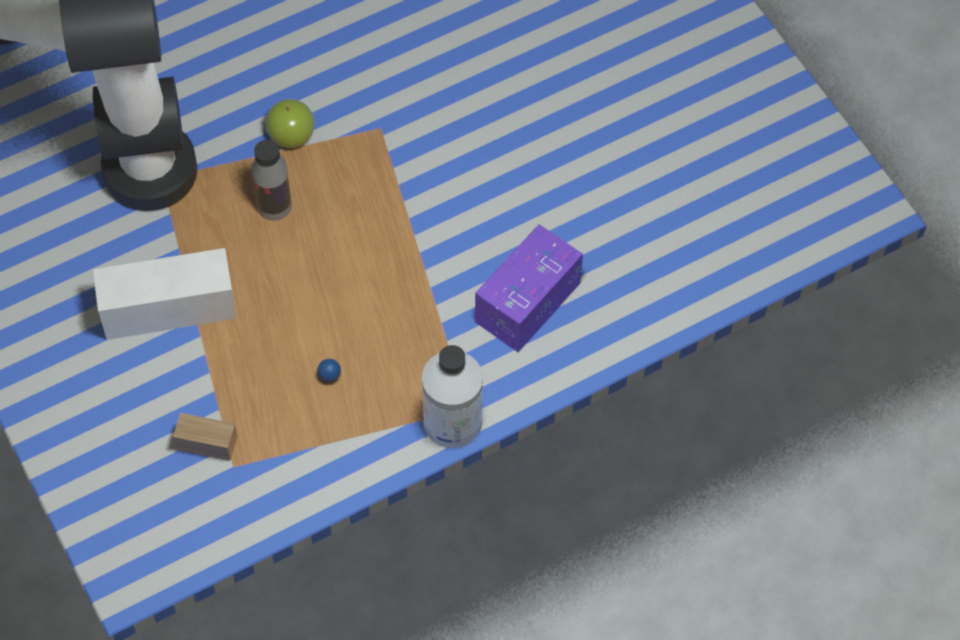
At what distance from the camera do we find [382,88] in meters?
2.814

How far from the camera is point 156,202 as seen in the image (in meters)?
2.704

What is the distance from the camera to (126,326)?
8.582 ft

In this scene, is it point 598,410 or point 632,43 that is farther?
point 598,410

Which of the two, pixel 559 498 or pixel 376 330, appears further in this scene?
pixel 559 498

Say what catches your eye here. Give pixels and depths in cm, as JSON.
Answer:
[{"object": "ball", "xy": [329, 370], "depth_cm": 258.7}]

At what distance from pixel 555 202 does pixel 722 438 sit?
0.716 m

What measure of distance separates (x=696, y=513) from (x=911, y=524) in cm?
31.7

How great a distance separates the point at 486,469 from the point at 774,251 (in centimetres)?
74.7

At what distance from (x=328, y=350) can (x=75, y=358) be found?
11.88 inches

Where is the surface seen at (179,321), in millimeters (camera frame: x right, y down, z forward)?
(-360, 2, 2629)

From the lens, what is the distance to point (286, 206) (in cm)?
270.3

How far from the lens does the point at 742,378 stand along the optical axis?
3.360 meters

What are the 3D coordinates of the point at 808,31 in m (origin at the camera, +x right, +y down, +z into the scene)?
(0.550, -0.483, 3.677)

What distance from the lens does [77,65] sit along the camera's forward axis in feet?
7.710

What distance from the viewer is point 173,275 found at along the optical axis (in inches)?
102.21

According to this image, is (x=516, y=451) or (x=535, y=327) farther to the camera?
(x=516, y=451)

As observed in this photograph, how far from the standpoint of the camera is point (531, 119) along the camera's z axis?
2.793 metres
